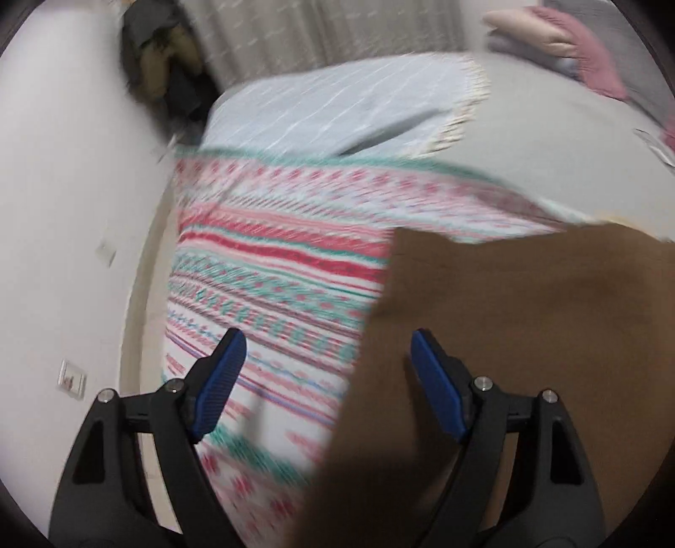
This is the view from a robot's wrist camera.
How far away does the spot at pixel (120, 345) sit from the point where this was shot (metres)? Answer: 0.723 m
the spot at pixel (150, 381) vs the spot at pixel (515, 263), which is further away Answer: The spot at pixel (150, 381)
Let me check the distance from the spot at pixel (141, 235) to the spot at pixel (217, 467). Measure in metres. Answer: 1.275 m
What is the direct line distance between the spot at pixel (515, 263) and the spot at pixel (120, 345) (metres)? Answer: 1.134 m
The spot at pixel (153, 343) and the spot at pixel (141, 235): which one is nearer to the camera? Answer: The spot at pixel (153, 343)
